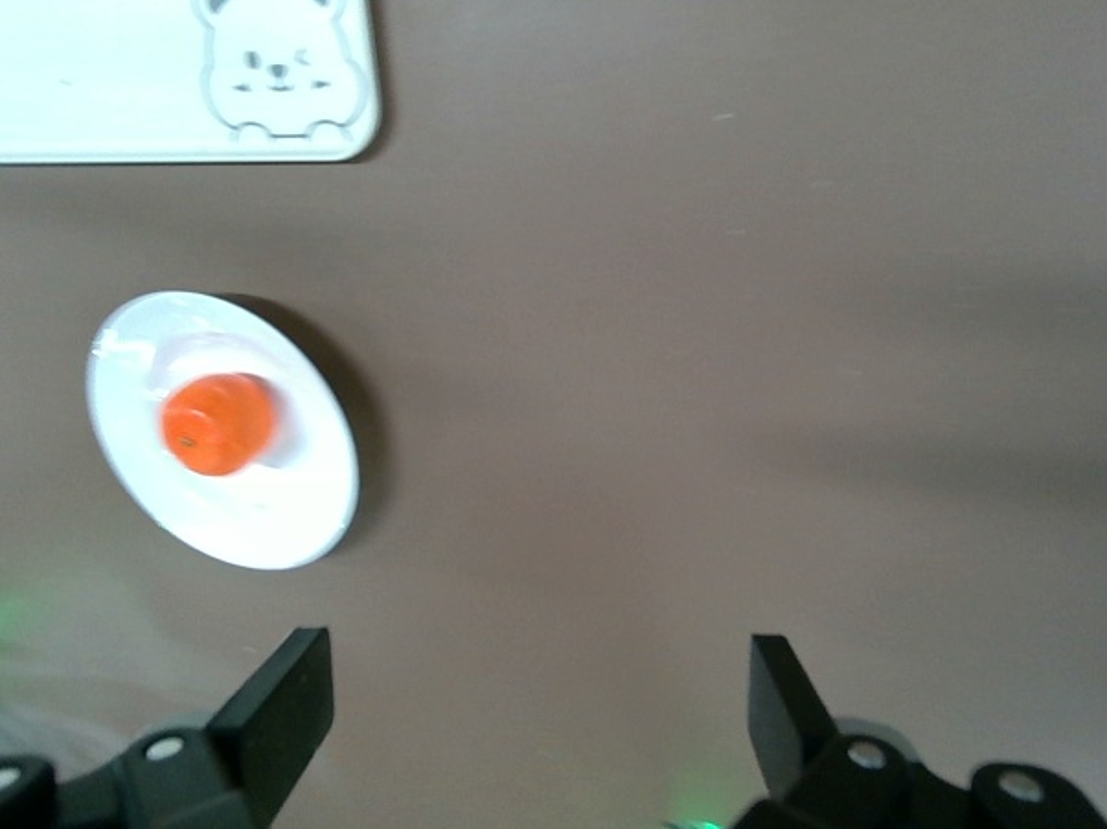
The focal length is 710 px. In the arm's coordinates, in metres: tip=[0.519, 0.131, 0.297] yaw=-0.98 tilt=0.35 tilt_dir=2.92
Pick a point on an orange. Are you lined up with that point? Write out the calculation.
Orange: pixel (217, 423)
Where the gripper would land: (695, 322)
Gap right in the picture ≈ -0.318 m
Gap up in the picture ≈ -0.077 m
Picture right, in the arm's axes = (cos(yaw), sin(yaw)) = (cos(-0.98), sin(-0.98)) = (0.557, -0.830)
Picture up, in the arm's axes = (-sin(yaw), cos(yaw)) = (0.830, 0.557)
Move = gap right * picture right + gap up * picture up = -0.318 * (0.557, -0.830) + (-0.077) * (0.830, 0.557) = (-0.241, 0.221) m
New position = tip + move = (0.519, 0.131) + (-0.241, 0.221) = (0.278, 0.352) m
Length of the move = sqrt((-0.241)^2 + 0.221^2) = 0.327 m
Lined up (within 0.02 m)? 0.327 >= 0.02, so no
